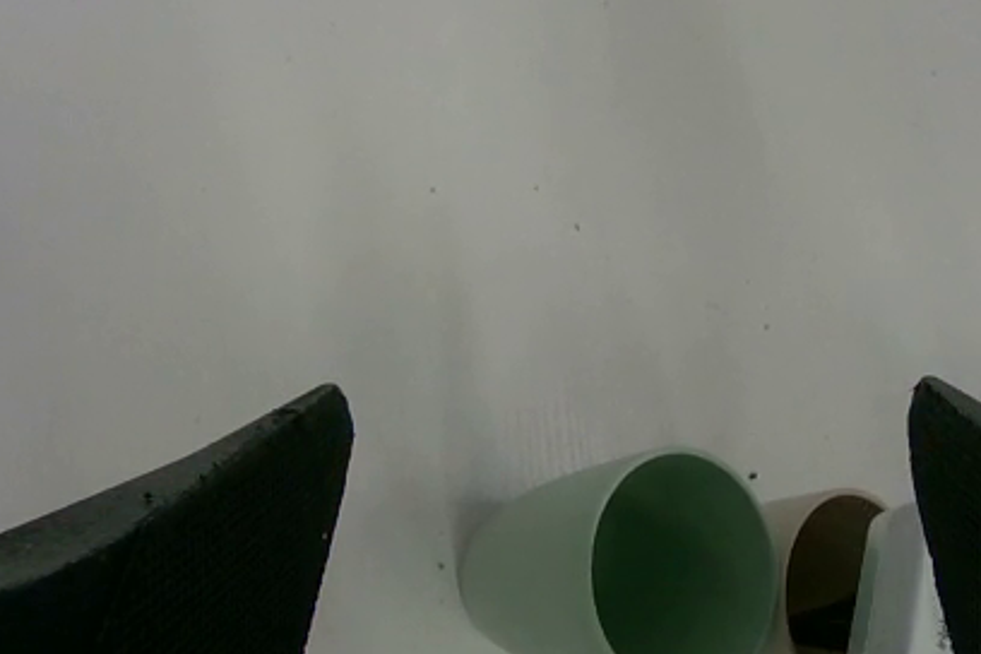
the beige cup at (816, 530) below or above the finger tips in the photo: Below.
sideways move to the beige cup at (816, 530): Right by 7 centimetres.
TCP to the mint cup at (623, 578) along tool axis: 6 centimetres.
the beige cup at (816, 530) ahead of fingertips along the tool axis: 7 centimetres.
